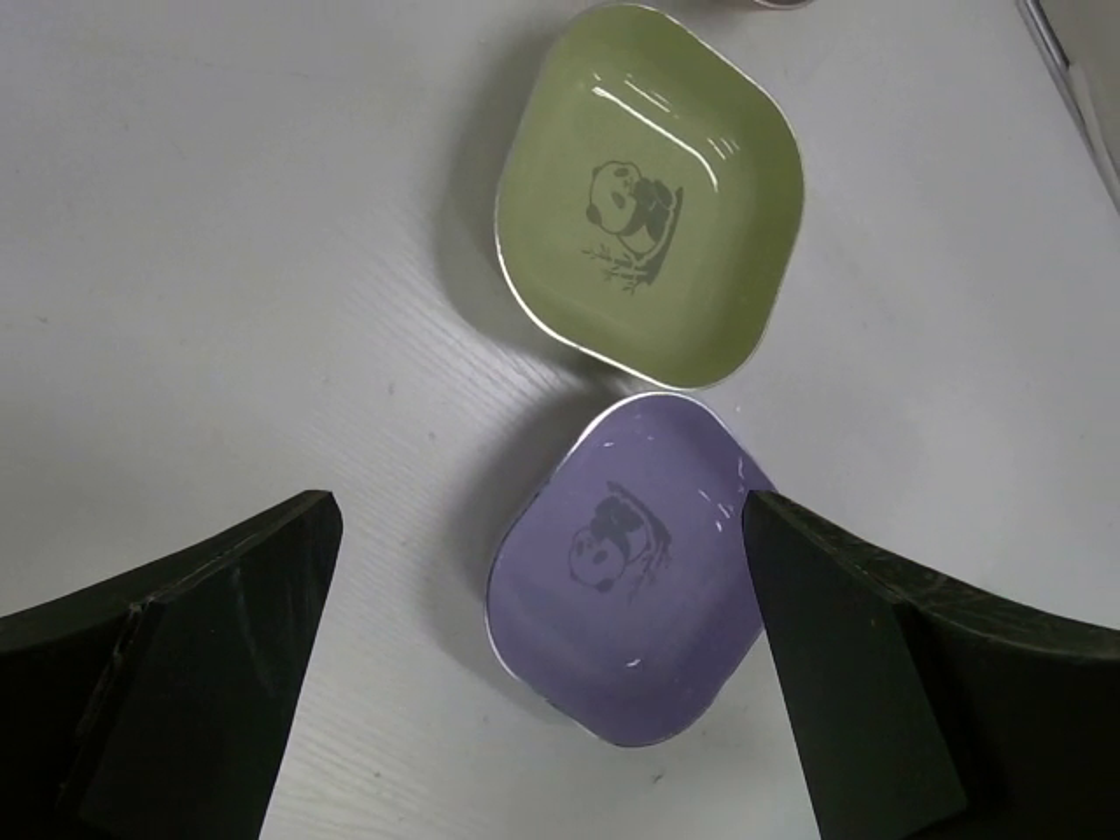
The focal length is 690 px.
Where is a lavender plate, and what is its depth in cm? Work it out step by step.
Location: (620, 595)
Edges: (548, 700), (737, 444)
Span in pixels = sqrt((737 - 548)**2 + (700 - 444)**2) = 318 px
Real span ~ 14.6 cm
Distance = focal length * real span / span in pixels = 690 * 14.6 / 318 = 31.7 cm
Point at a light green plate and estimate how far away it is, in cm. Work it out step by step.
Location: (651, 196)
Edges: (595, 355), (708, 48)
Span in pixels = sqrt((708 - 595)**2 + (355 - 48)**2) = 327 px
Real span ~ 13.8 cm
Distance = focal length * real span / span in pixels = 690 * 13.8 / 327 = 29.1 cm
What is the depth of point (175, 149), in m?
0.235
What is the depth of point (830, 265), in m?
0.378
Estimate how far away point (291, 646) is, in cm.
12.5
